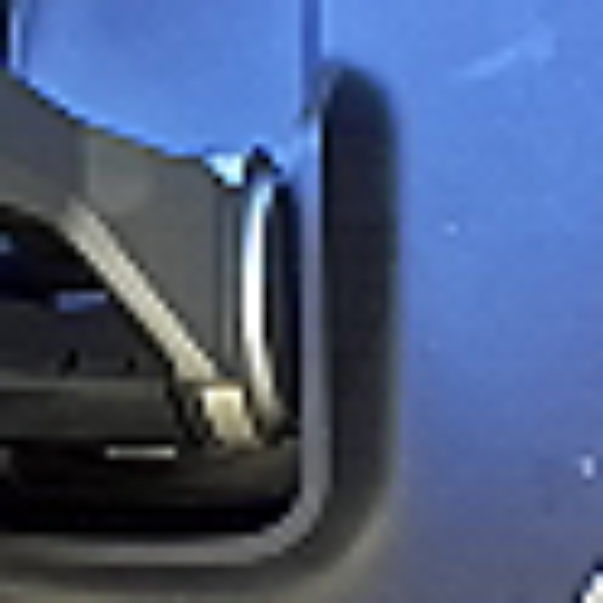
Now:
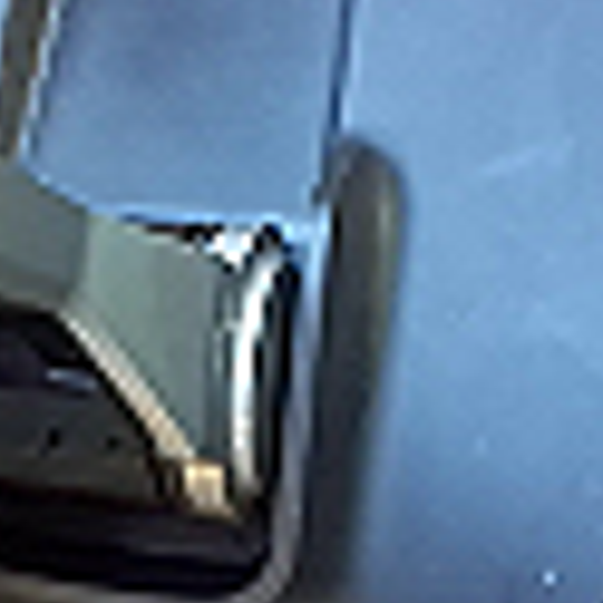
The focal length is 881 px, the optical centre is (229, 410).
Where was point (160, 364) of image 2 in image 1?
[168, 274]
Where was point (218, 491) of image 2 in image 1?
[239, 413]
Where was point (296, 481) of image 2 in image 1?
[318, 404]
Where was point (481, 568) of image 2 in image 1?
[517, 473]
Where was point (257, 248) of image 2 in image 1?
[251, 172]
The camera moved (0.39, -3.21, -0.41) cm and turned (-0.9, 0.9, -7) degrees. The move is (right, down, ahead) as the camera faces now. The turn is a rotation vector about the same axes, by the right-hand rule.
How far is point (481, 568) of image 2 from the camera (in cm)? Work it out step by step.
In image 1: (517, 473)
Lens distortion: small
Without the rotation = (517, 473) rotated by (0.9, -0.9, 7) degrees = (493, 492)
Parallax in y = 492 − 568 = -76 px
Pixels from centre = 492 − 410 = 82 px
Depth = (focal length × move down − pixels from centre × move ahead) ÷ parallax = (881 × (-3.21) − 82 × (-0.41)) ÷ (-76) = (-2828.01 − (-33.62)) ÷ (-76) = -2794.39 ÷ (-76) = 36.8 cm
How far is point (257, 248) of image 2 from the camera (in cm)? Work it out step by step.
In image 1: (251, 172)
Lens distortion: small
Without the rotation = (251, 172) rotated by (0.9, -0.9, 7) degrees = (267, 161)
Parallax in y = 161 − 248 = -87 px
Pixels from centre = 161 − 410 = -249 px
Depth = (focal length × move down − pixels from centre × move ahead) ÷ parallax = (881 × (-3.21) − (-249) × (-0.41)) ÷ (-87) = (-2828.01 − 102.09) ÷ (-87) = -2930.1 ÷ (-87) = 33.7 cm
